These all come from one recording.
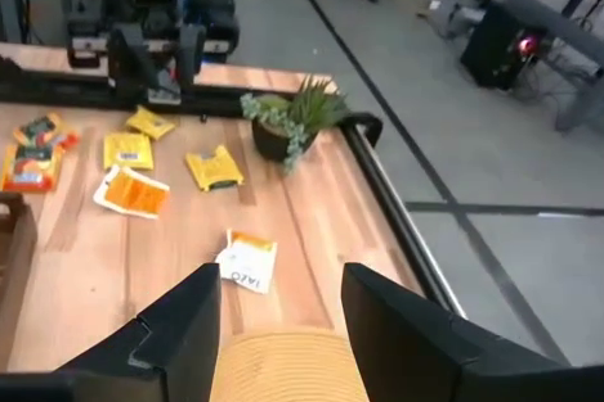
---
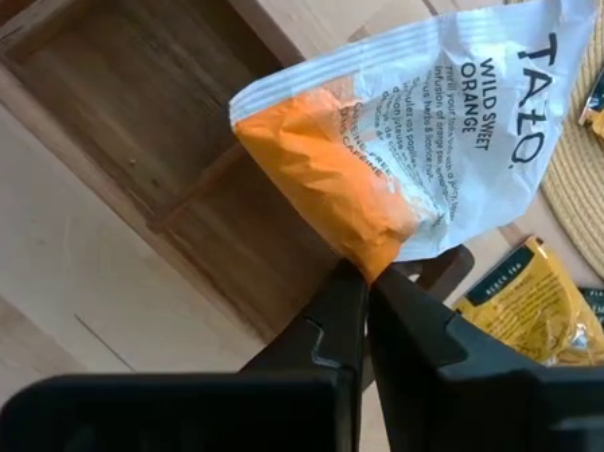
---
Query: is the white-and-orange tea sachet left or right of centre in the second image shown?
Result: Right.
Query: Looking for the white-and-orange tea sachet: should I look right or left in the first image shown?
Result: Left.
